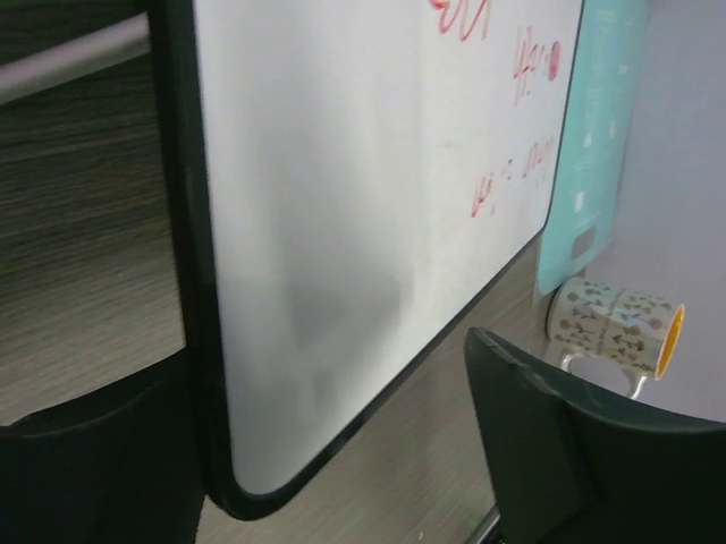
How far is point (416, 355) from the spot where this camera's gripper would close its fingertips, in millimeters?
49

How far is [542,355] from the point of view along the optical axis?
1.800 ft

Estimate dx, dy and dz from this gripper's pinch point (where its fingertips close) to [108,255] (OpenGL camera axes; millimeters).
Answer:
(-93, 25, -17)

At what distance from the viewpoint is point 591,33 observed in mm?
413

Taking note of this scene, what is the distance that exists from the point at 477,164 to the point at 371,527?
0.982ft

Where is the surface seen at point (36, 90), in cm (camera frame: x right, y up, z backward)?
(-10.3, 5.8, -13.9)

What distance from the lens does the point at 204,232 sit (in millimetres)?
78

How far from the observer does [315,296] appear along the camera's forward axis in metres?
0.114

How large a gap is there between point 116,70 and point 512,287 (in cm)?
36.9

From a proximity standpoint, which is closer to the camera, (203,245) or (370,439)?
(203,245)

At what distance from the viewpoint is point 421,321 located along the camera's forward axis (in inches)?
7.25

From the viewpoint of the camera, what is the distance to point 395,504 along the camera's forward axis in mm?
374

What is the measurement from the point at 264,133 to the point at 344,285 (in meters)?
0.051

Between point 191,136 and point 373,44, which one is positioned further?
point 373,44

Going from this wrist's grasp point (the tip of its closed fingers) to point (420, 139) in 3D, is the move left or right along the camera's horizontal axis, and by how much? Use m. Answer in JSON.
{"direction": "right", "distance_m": 0.022}

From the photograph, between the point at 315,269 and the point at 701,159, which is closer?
the point at 315,269

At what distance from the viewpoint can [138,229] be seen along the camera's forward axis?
0.564ft

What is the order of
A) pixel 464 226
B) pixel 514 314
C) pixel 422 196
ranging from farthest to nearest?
pixel 514 314
pixel 464 226
pixel 422 196

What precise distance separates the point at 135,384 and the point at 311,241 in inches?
1.93

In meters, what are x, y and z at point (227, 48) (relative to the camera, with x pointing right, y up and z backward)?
(-0.023, 0.038, -0.075)

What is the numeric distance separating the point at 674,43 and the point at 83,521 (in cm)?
69.5

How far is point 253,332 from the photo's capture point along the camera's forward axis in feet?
0.311

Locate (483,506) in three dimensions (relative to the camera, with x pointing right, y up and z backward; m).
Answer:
(0.145, -0.281, -0.535)

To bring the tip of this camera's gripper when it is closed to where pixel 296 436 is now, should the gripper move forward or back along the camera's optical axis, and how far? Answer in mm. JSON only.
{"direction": "back", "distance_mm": 32}

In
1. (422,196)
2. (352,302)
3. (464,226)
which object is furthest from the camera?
(464,226)

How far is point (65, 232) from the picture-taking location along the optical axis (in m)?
0.155

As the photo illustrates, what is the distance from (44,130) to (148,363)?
3.81 inches
